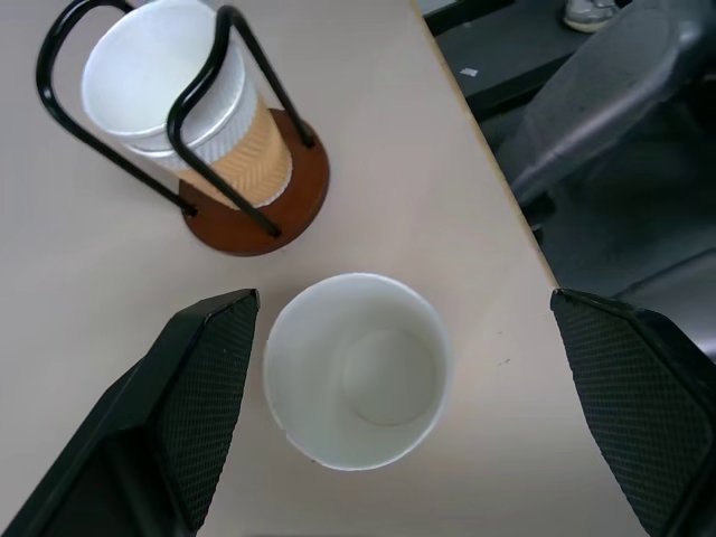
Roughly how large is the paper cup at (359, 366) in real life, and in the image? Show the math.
Actual span ~ 7.3 cm
Edge pixels: (359, 274), (359, 469)
Span in the image = 469 - 274 = 195 px
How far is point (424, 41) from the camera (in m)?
0.296
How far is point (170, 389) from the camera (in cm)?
6.3
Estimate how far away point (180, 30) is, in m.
0.205
